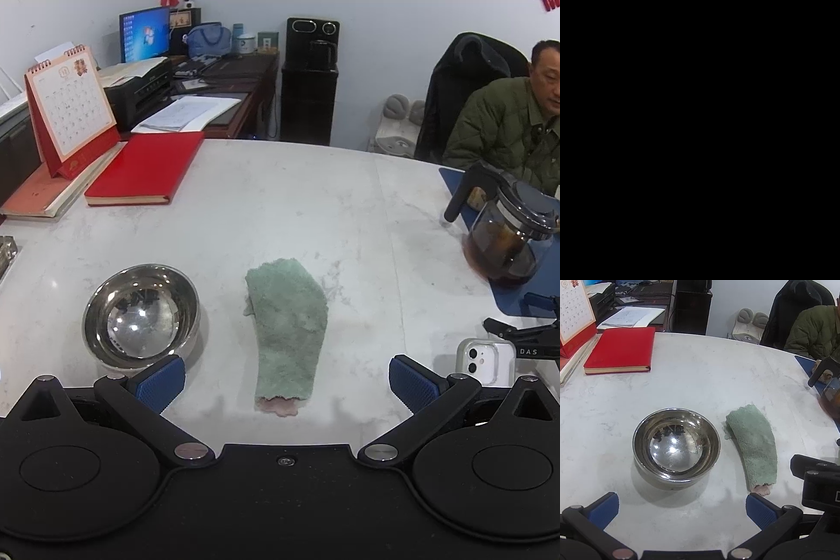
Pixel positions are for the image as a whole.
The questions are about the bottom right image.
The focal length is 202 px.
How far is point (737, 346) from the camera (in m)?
0.59
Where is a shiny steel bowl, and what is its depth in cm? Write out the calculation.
Pixel: (675, 446)
Endpoints: (635, 428), (715, 462)
Size in pixels = sqrt((715 - 635)^2 + (462 - 428)^2) = 87 px
True size ≈ 12.3 cm
Depth = focal length * true size / size in pixels = 202 * 12.3 / 87 = 28.6 cm
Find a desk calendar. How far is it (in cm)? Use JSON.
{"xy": [566, 311], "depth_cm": 36.6}
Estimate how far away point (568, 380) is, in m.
0.43
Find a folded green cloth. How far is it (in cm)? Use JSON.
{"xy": [754, 448], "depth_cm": 32.9}
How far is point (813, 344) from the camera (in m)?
0.80
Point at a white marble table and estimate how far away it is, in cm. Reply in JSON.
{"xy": [691, 375], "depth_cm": 46.8}
